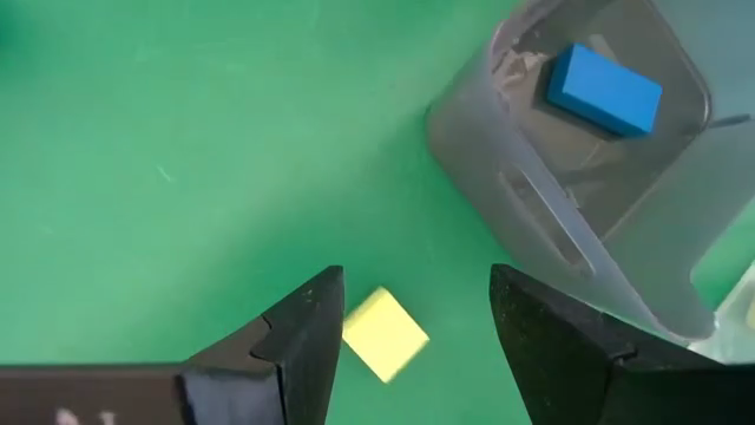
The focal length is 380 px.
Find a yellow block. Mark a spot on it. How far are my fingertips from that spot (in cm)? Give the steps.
Where the fingertips would meet: at (416, 283), depth ≈ 11.0 cm
Yellow block: at (383, 335), depth ≈ 17.7 cm
Forward = object depth - fingertip depth = 17.7 - 11.0 = 6.7 cm
Right of the fingertips ≈ -0.9 cm
Down from the fingertips ≈ 3.6 cm
Distance = √(forward² + right² + down²) = √(6.7² + (-0.9)² + 3.6²) = 7.7 cm
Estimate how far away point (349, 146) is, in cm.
19.0
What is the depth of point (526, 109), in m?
0.213
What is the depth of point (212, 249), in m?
0.173
